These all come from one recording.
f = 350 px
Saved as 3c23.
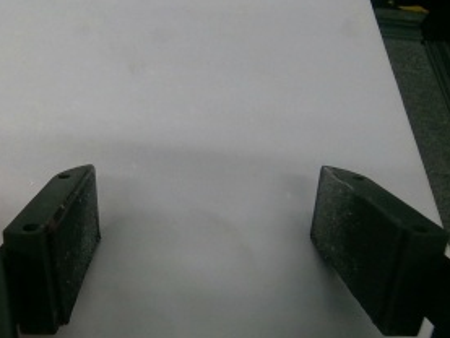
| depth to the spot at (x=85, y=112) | 12 cm |
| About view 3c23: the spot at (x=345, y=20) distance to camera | 16 cm |
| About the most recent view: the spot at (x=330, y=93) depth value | 14 cm |
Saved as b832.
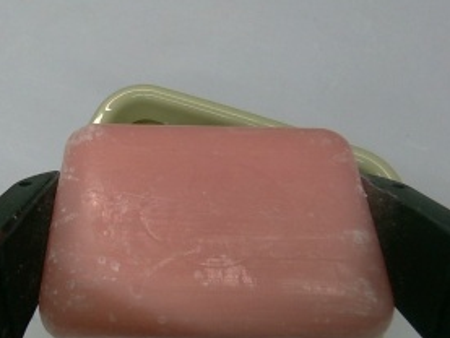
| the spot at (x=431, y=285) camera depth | 7 cm |
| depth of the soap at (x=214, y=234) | 8 cm |
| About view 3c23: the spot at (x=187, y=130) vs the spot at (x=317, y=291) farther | The spot at (x=187, y=130) |
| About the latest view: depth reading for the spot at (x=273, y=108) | 18 cm |
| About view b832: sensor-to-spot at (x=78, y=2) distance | 21 cm |
